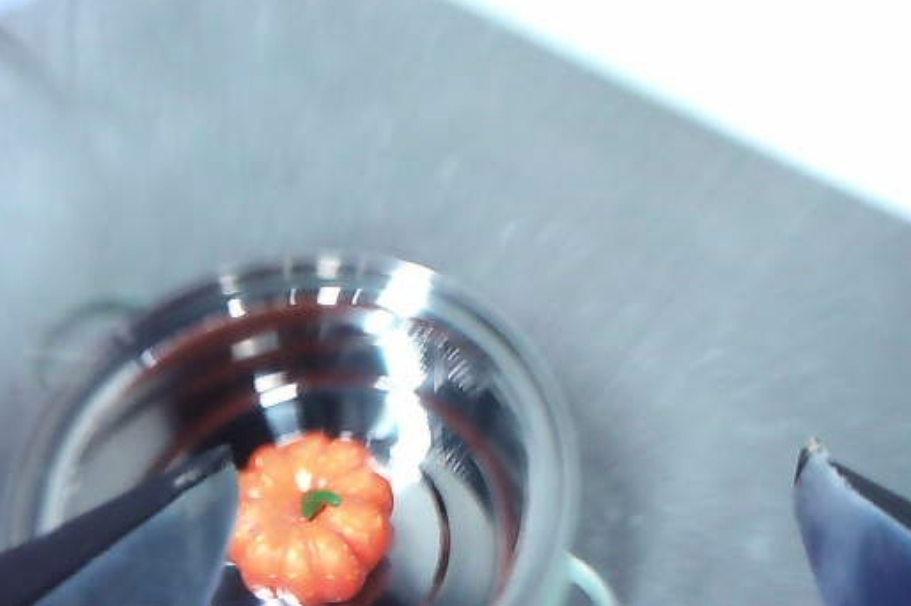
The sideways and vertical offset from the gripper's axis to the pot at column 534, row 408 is 0.3 inches right and 4.2 inches down.
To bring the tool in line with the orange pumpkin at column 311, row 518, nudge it left.
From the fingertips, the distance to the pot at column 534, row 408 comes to 9.7 inches.
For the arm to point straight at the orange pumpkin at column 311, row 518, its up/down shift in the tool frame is 5.6 inches down.
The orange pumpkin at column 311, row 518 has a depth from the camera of 14.1 inches.
